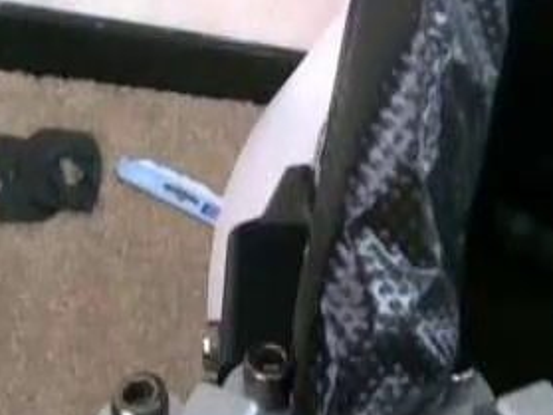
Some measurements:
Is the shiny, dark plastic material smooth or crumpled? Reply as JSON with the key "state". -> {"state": "crumpled"}
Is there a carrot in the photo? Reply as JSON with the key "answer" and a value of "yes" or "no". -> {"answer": "no"}
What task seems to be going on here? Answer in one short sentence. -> The gripper seems to be handling a dark plastic liner at a white container.
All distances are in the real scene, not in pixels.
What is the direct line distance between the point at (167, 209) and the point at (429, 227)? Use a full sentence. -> The real-world distance between the point at (167, 209) and the point at (429, 227) is approximately 459 millimeters.
